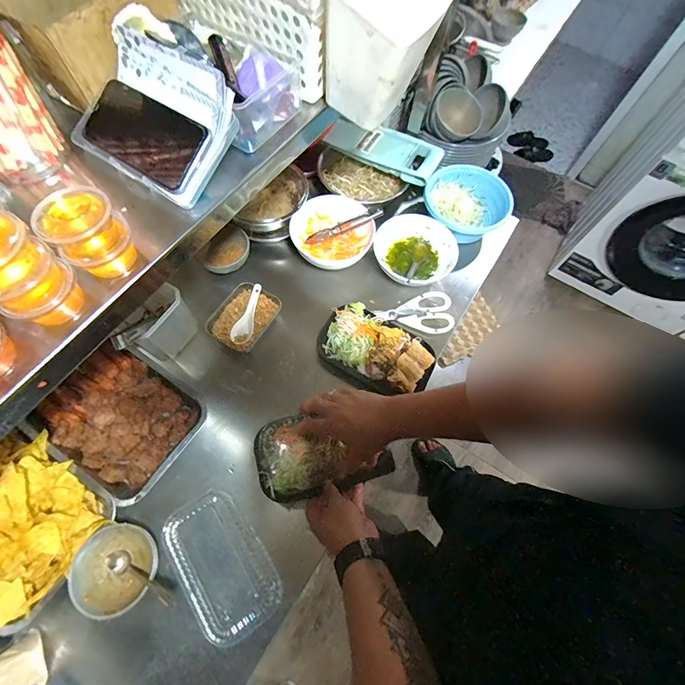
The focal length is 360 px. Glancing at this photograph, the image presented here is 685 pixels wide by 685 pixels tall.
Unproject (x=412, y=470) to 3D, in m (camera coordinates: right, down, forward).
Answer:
(0.275, 0.505, 1.414)

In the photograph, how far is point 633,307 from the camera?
5.325 feet

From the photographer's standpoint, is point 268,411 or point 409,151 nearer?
point 268,411

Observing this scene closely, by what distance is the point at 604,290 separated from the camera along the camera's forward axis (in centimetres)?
165.1

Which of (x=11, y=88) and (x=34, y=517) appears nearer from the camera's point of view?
(x=11, y=88)

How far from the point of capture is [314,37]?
0.381 m

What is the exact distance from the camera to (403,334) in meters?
0.704

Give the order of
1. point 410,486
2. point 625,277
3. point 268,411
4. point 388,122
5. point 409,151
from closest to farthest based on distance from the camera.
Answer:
point 268,411, point 409,151, point 388,122, point 410,486, point 625,277

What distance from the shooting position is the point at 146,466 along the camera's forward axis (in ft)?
1.978

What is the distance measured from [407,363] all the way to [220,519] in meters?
0.407

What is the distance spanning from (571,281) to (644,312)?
321 millimetres

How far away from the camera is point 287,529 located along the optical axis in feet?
1.993

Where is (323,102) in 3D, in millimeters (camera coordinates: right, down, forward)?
(-24, -304, 455)

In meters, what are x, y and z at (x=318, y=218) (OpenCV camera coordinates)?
(-0.052, -0.273, 0.791)

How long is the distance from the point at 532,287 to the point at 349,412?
1653 mm

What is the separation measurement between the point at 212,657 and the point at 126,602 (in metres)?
0.148

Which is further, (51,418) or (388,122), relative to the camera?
(388,122)

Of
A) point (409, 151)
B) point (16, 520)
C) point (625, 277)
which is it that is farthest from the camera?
point (625, 277)

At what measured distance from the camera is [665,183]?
46.49 inches

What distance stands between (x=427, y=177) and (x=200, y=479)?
2.548 ft

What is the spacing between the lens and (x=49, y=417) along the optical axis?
616 mm

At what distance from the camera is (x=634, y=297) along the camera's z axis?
1587 millimetres

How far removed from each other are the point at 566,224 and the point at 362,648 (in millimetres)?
2088
